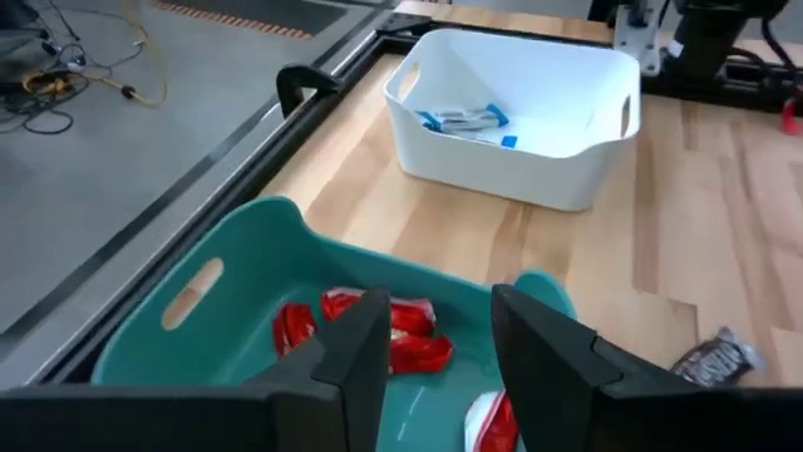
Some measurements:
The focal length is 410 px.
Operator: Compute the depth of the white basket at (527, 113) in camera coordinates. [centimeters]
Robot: 41.7 centimeters
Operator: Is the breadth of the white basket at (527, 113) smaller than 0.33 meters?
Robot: yes
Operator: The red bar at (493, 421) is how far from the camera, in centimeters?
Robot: 21.3 centimeters
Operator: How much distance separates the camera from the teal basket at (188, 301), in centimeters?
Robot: 23.6 centimeters
